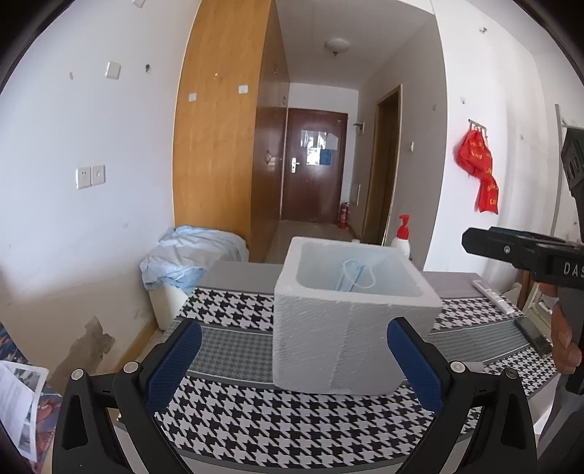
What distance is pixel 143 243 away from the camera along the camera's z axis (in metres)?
1.123

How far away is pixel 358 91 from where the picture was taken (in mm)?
3086

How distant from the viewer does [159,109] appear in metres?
0.987

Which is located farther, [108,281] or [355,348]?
[108,281]

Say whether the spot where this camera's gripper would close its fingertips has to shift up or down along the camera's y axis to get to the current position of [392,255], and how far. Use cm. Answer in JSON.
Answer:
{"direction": "up", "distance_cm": 3.3}

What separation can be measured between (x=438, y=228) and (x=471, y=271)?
58.4cm

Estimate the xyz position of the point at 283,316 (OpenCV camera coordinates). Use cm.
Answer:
(-1.0, 6.1, 21.3)

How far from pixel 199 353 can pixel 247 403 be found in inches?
4.73

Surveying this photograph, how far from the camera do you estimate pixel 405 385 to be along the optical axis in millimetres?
267

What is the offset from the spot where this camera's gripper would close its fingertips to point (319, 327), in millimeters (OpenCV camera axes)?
(25, 38, 82)

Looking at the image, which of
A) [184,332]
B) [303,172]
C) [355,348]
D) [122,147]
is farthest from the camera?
[303,172]

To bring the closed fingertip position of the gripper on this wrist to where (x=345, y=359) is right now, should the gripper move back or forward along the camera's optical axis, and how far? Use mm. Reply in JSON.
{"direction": "forward", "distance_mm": 98}

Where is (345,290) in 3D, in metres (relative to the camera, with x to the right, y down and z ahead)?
(0.086, 0.061, 0.366)

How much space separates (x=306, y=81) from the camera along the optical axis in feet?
9.785

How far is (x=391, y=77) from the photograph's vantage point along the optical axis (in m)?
1.765

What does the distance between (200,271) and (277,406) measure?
3.111 feet

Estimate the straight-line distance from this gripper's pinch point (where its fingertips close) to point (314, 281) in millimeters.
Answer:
239

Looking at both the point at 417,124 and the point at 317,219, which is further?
the point at 317,219

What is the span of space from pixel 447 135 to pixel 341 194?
9.122ft

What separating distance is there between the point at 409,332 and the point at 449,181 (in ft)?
5.245

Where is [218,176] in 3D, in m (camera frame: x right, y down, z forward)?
(-0.497, -0.512, 1.367)

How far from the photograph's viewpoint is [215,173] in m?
1.359

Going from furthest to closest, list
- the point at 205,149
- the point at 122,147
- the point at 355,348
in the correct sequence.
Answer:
the point at 205,149, the point at 122,147, the point at 355,348

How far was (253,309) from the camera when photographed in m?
0.436

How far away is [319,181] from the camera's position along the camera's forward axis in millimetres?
3774

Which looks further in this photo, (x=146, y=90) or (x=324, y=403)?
(x=146, y=90)

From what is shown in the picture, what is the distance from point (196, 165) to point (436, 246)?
177.6 centimetres
